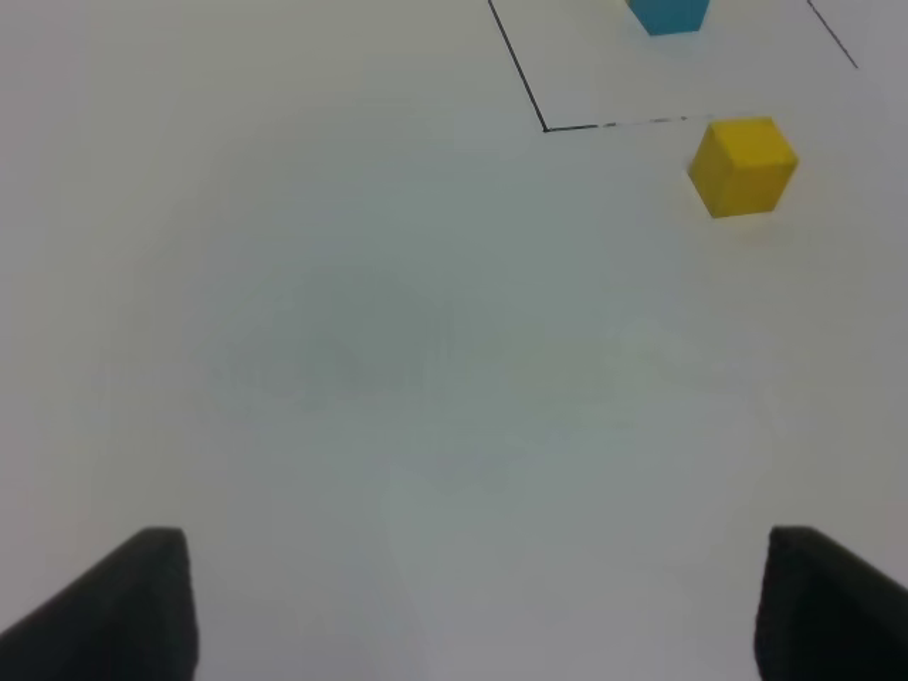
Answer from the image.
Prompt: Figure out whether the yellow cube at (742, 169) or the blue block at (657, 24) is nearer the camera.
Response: The yellow cube.

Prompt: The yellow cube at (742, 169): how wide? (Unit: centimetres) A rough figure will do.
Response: 6 centimetres.

